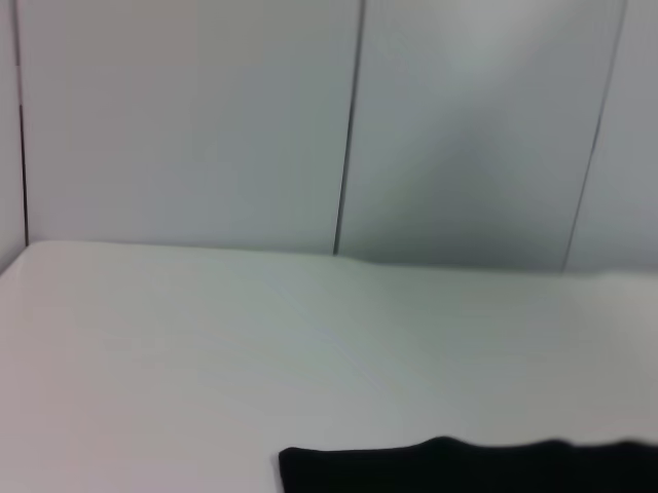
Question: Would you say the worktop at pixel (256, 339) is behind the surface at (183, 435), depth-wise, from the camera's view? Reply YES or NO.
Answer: YES

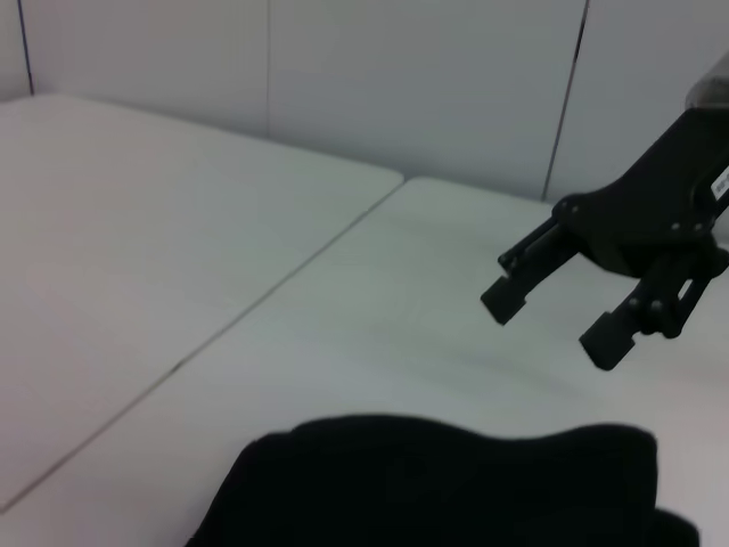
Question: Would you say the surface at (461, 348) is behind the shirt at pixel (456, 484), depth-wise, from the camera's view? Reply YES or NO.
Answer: YES

